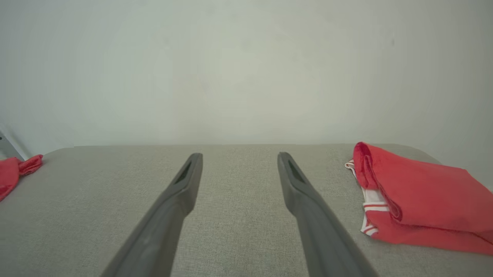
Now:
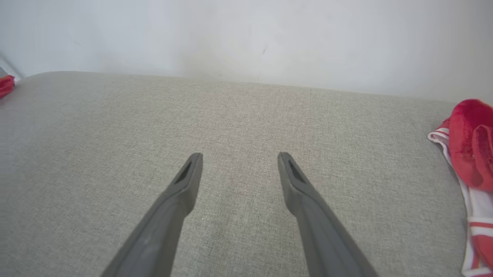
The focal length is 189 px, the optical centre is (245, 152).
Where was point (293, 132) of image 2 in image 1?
[266, 172]
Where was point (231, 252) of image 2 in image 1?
[238, 237]
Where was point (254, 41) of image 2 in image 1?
[235, 116]
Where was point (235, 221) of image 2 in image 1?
[238, 222]
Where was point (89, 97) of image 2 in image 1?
[122, 164]
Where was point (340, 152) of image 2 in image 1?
hidden
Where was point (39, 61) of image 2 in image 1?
[55, 138]
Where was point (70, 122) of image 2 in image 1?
[114, 181]
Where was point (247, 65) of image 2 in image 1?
[232, 132]
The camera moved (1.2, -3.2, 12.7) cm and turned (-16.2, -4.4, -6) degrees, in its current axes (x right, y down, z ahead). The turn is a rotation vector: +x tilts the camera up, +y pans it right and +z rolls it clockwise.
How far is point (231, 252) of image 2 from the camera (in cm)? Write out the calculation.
In image 1: (238, 237)
Lens distortion: small
Without the rotation = (238, 237) rotated by (16.2, 4.4, 6) degrees = (247, 178)
Parallax in y = 178 - 252 = -74 px
Pixels from centre = 178 - 152 = 26 px
Depth = (focal length * move down - pixels from centre * move ahead) / parallax = (189 * (-3.2) - 26 * 12.7) / (-74) = (-604.8 - 330.2) / (-74) = -935 / (-74) = 12.6 cm
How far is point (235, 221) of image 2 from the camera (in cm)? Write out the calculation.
In image 1: (238, 222)
Lens distortion: small
Without the rotation = (238, 222) rotated by (16.2, 4.4, 6) degrees = (248, 165)
Parallax in y = 165 - 221 = -56 px
Pixels from centre = 165 - 152 = 13 px
Depth = (focal length * move down - pixels from centre * move ahead) / parallax = (189 * (-3.2) - 13 * 12.7) / (-56) = (-604.8 - 165.1) / (-56) = -769.9 / (-56) = 13.7 cm
